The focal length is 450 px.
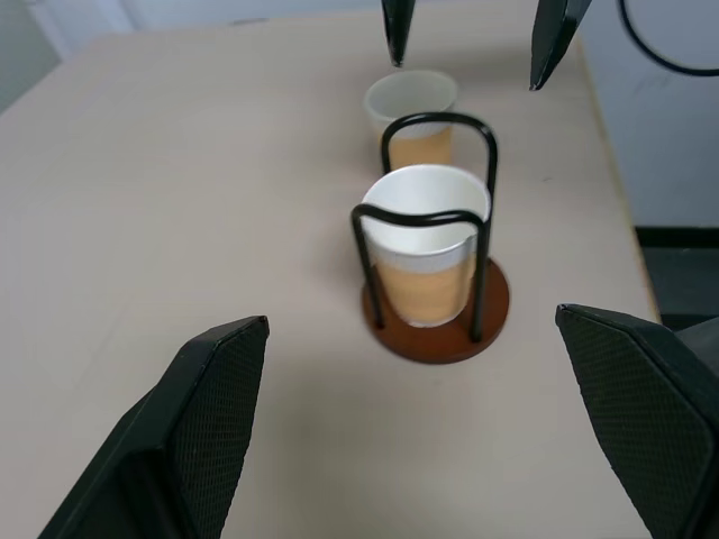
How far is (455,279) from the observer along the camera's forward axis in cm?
24.7

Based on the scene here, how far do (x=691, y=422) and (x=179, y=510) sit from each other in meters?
0.073

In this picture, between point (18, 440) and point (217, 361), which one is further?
point (18, 440)

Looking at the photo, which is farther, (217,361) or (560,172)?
(560,172)

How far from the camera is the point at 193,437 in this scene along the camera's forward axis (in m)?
0.065

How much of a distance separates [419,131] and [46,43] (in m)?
0.876

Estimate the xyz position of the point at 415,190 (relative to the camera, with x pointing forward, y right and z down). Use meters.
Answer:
(0.259, 0.032, -0.047)

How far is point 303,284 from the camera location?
0.333m

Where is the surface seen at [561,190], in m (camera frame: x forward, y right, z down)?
(0.363, 0.166, -0.067)

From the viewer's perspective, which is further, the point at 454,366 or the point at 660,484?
the point at 454,366

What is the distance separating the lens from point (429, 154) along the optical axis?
35.3 centimetres

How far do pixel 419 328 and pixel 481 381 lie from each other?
0.166 feet

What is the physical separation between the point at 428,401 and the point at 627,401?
0.667 ft

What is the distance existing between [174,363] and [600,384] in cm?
8.0

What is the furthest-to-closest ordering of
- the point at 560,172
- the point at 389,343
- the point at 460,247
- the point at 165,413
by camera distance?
the point at 560,172, the point at 389,343, the point at 460,247, the point at 165,413

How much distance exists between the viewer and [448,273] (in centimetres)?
24.0

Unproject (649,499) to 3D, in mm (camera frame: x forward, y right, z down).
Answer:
(70, 47, 37)

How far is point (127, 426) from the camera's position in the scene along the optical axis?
6.3 centimetres

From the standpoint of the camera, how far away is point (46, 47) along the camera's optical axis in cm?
83.2

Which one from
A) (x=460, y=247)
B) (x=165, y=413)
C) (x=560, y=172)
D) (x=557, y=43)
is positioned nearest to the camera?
(x=165, y=413)

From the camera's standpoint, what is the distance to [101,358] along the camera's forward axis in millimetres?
325

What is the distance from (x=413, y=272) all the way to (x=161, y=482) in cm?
18.8

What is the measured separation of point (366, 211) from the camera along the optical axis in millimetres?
218
